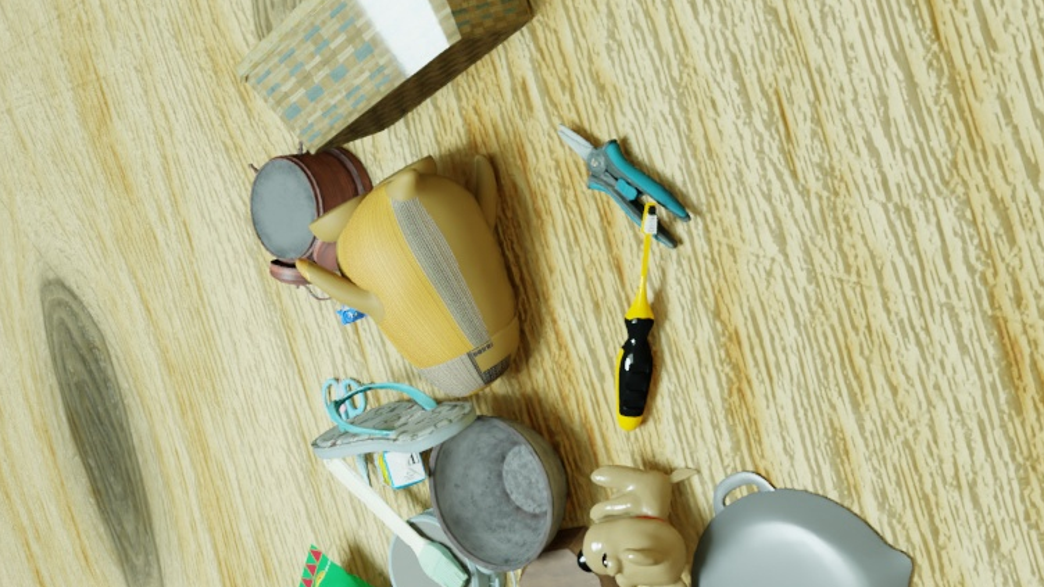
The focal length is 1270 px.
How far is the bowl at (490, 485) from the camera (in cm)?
116.6
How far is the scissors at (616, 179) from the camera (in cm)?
103.8
